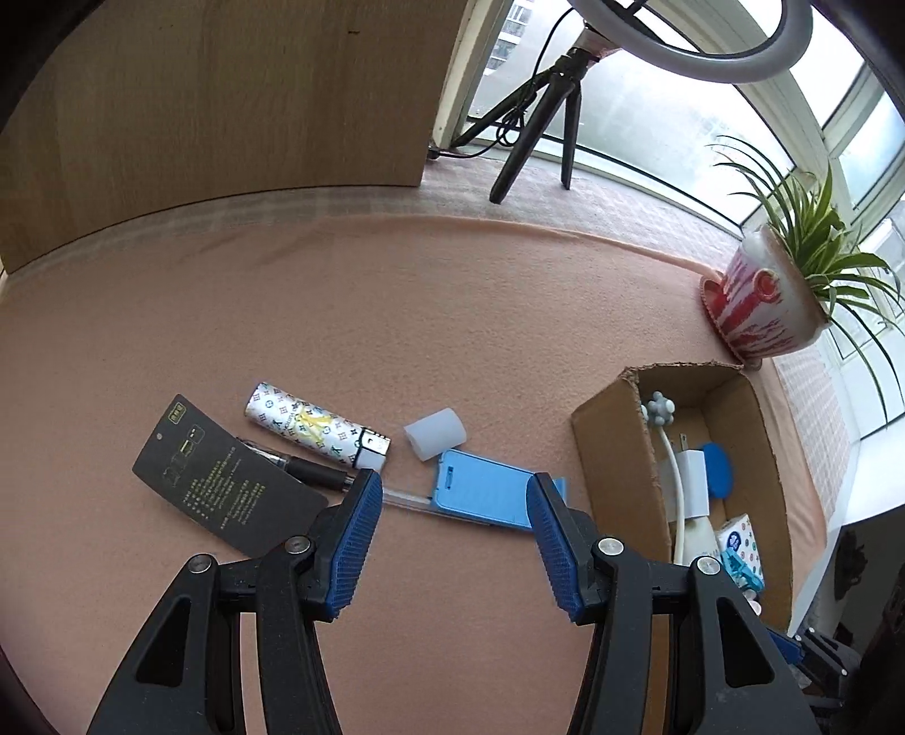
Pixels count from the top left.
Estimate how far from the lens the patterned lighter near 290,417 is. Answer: 169 millimeters
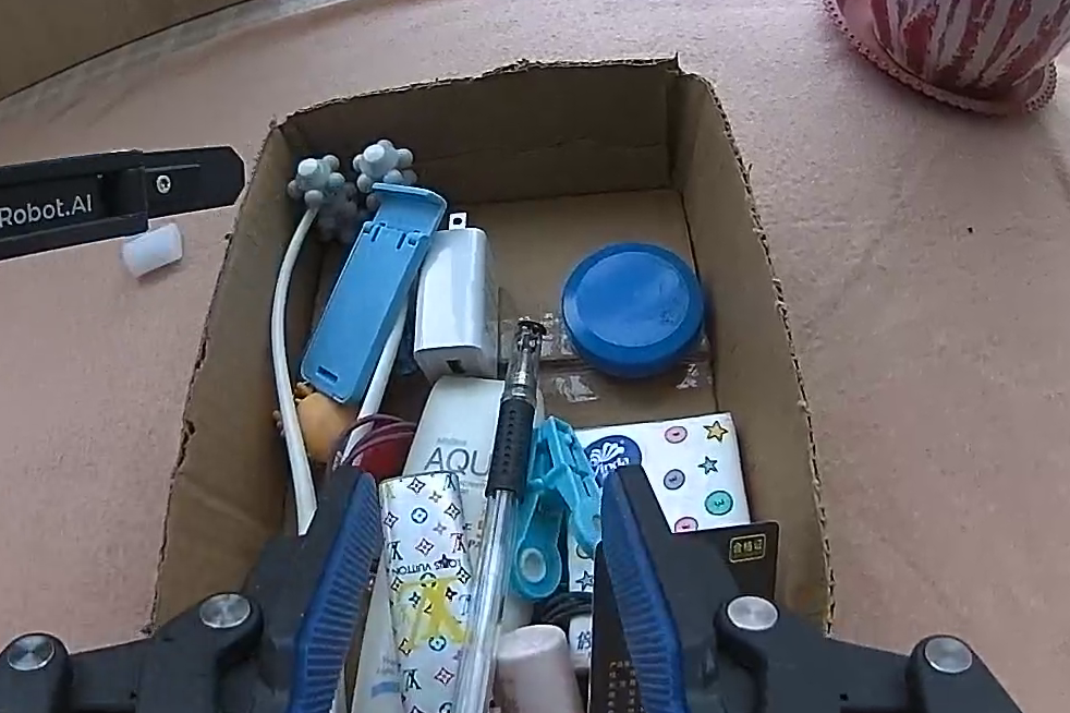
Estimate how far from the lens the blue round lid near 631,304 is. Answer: 229 millimeters
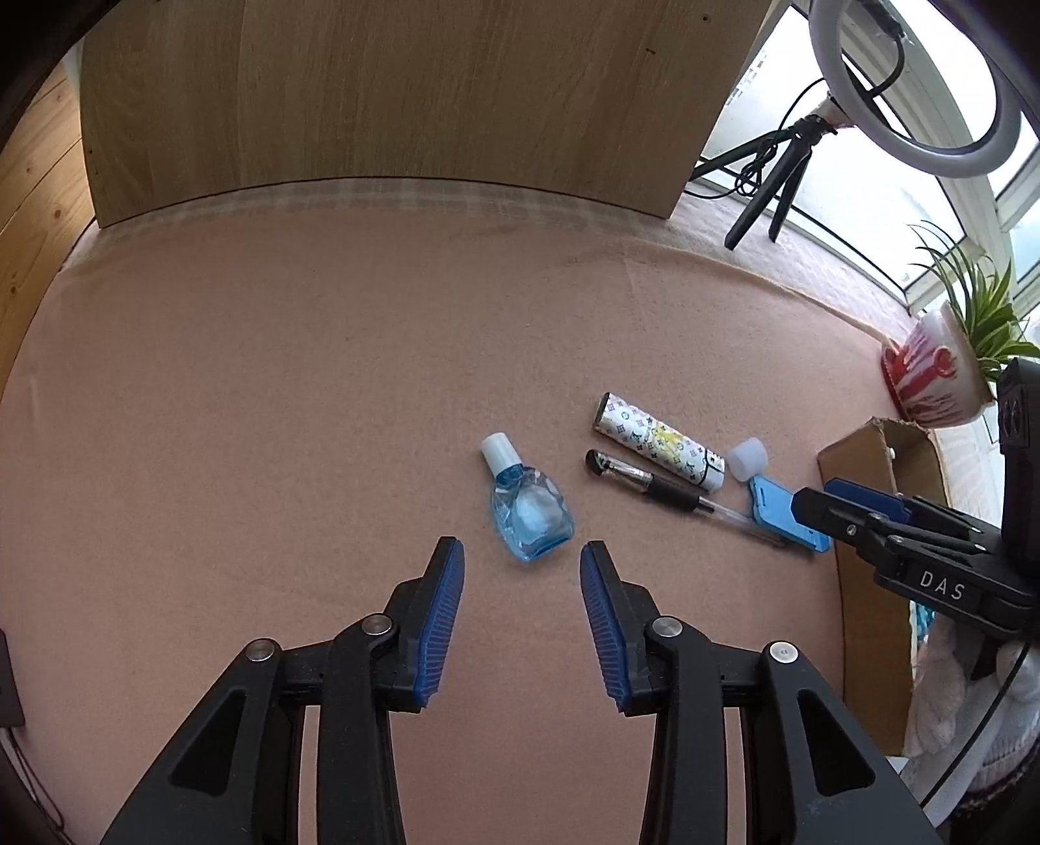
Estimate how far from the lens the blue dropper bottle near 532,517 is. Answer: 162 millimeters
